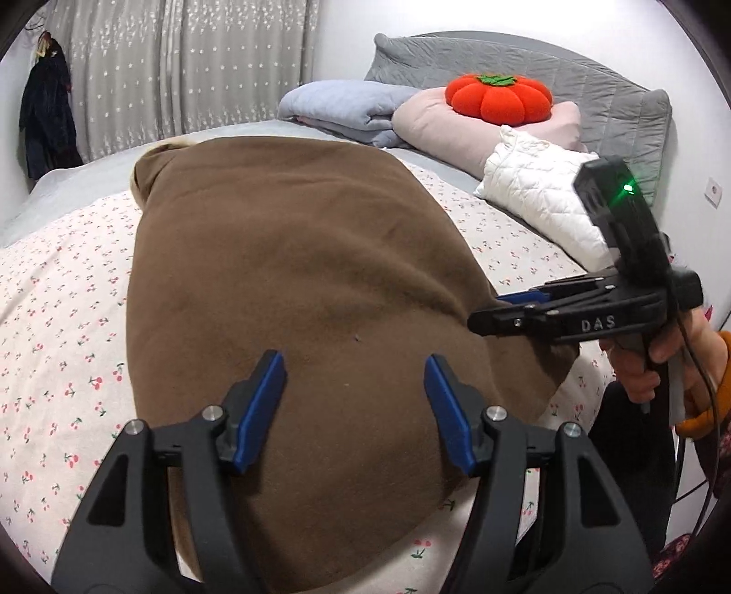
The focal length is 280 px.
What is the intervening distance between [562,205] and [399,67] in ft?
4.876

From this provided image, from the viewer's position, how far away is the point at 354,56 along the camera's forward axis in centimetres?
160.0

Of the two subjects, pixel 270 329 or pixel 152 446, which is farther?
pixel 270 329

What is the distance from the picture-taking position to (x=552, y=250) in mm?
424

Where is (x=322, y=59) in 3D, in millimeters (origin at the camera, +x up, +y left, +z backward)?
(2069, 293, -1863)

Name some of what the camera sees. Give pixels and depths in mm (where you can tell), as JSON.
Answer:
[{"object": "brown garment", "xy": [292, 283]}, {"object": "pillows", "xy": [482, 126], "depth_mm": 644}, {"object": "cherry-print bed sheet", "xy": [55, 329]}]

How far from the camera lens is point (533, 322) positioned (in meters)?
0.137

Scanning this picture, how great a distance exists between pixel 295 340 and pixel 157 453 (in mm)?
74

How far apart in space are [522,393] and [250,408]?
0.463 ft

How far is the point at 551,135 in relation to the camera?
1.851 ft

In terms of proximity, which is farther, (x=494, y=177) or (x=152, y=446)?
(x=494, y=177)

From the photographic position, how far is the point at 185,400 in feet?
0.310

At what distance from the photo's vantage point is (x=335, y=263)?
14.0 centimetres

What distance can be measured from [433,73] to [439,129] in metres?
0.860

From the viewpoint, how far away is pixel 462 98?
0.680 m

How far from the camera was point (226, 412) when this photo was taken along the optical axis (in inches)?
2.90

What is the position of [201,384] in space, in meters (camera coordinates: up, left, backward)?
(-0.039, 0.064, -0.100)
